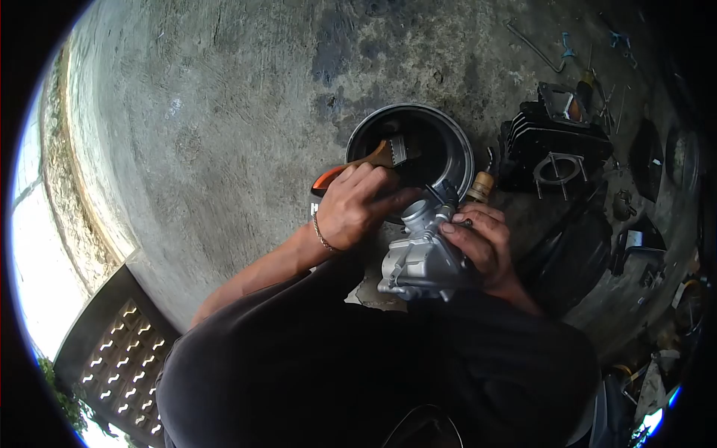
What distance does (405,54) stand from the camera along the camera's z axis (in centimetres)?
28.9

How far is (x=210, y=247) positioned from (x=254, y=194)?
0.30 metres

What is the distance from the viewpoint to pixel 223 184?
1.533 feet

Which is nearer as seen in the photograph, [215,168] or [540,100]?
[540,100]

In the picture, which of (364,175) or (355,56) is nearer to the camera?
(364,175)

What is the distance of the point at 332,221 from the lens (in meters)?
0.26

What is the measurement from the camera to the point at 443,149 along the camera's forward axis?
364 millimetres

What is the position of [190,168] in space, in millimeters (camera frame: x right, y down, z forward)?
(-449, -151, 454)

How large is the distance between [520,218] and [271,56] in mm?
589

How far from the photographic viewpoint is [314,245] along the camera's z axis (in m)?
0.28

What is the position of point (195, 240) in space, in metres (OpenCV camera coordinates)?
(-0.539, 0.041, 0.588)

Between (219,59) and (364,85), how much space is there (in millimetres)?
324

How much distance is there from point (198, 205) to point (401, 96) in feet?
1.87

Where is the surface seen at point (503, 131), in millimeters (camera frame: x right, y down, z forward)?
(207, -142, 274)

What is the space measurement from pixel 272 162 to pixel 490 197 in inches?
17.31

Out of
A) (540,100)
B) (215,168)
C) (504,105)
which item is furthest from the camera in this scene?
(215,168)

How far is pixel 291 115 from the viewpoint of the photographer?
372 millimetres

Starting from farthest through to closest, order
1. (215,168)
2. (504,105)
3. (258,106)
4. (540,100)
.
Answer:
1. (215,168)
2. (258,106)
3. (504,105)
4. (540,100)

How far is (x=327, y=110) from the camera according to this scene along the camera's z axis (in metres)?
0.36

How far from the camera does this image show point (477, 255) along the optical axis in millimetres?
176

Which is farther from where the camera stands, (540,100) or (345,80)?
(345,80)

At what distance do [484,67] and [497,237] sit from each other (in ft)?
1.00

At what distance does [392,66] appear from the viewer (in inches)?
12.02
